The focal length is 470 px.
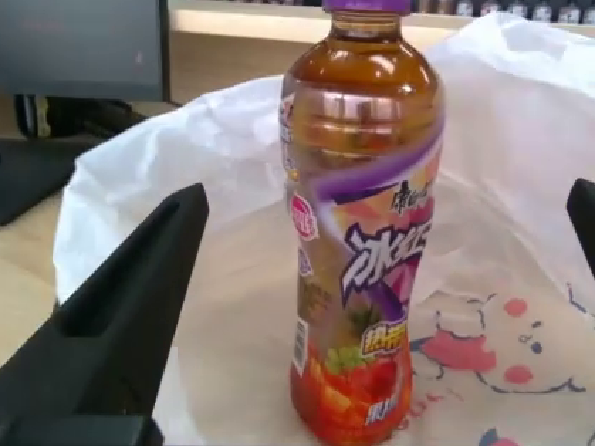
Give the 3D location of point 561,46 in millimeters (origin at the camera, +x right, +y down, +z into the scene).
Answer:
(120, -81, 198)

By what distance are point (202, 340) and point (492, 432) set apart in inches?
6.95

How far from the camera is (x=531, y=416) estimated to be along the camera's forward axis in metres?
0.237

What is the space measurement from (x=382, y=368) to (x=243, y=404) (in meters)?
0.087

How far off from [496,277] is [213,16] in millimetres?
321

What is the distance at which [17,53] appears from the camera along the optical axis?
455mm

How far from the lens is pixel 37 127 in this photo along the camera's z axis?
2.095 feet

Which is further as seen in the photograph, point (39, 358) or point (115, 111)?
point (115, 111)

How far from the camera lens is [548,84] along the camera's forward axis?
7.76 inches

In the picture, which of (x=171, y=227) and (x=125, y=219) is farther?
(x=125, y=219)

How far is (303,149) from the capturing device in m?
0.171

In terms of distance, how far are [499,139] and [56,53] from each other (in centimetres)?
40.3

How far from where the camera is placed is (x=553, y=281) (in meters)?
0.273

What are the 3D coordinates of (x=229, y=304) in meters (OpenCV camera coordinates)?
(-0.046, 0.056, 0.331)

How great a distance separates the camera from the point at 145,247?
102 millimetres

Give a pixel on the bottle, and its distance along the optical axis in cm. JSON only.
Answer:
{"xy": [359, 230], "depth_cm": 17.2}

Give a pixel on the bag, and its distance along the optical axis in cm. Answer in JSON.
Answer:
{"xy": [572, 131], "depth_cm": 20.3}

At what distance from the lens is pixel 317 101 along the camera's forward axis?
164 mm

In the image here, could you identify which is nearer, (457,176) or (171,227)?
(171,227)
